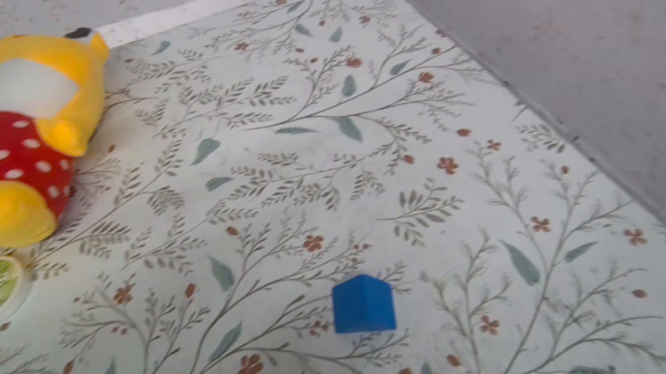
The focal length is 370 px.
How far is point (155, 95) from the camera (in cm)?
38.5
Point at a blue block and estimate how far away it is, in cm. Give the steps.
Position in the image: (362, 299)
Endpoints: (332, 306), (392, 301)
Size in the image = √((392 - 332)² + (306 - 301)²) = 60 px
Real size ≈ 4.0 cm
Distance from the camera = focal length · real size / size in the image = 370 · 4.0 / 60 = 24.7 cm
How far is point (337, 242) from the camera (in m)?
0.280
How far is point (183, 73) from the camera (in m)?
0.402
